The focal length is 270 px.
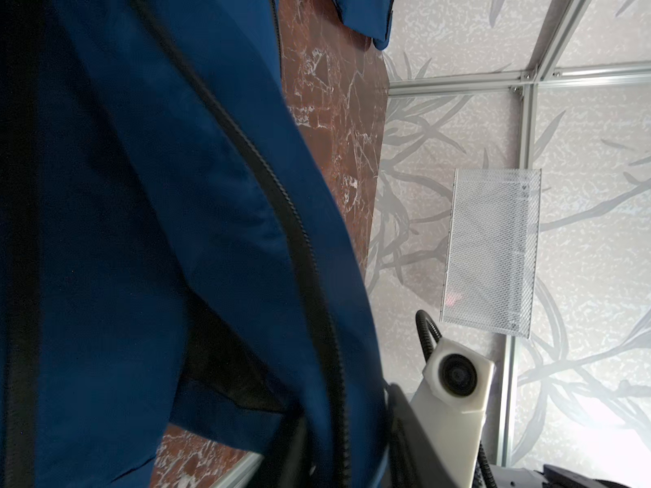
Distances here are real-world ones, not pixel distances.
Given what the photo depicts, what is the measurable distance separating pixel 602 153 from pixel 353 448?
887 millimetres

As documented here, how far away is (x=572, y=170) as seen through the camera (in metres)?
0.625

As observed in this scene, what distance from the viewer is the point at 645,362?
21.05 inches

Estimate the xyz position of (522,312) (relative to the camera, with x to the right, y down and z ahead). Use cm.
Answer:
(44.9, 14.7, 58.5)

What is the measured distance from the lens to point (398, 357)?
0.737 metres

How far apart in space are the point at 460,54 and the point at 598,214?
49.6 cm

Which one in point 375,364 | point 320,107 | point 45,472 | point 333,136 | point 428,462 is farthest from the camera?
point 333,136

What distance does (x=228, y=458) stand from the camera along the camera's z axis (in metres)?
0.291

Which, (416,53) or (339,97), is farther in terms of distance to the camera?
(416,53)

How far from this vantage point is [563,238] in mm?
620

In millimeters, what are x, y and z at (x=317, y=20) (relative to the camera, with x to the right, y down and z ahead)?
(-9, -279, 367)

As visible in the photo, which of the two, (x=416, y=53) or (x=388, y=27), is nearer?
(x=388, y=27)

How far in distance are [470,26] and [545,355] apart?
0.732m

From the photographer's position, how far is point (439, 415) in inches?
3.25

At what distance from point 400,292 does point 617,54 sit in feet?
2.368

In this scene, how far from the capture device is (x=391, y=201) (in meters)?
0.788

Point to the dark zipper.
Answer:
[291,220]

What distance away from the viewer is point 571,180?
62.4 centimetres
